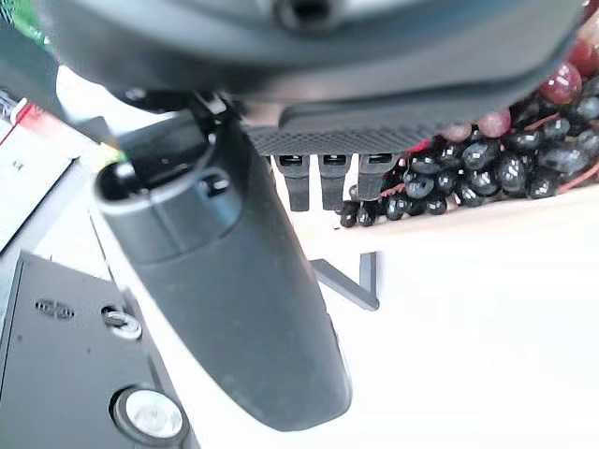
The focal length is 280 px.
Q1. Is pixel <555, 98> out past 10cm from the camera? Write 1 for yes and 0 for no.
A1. 1

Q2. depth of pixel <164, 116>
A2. About 5cm.

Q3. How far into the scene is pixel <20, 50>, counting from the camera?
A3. About 18cm.

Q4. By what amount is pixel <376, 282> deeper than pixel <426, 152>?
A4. About 34cm.

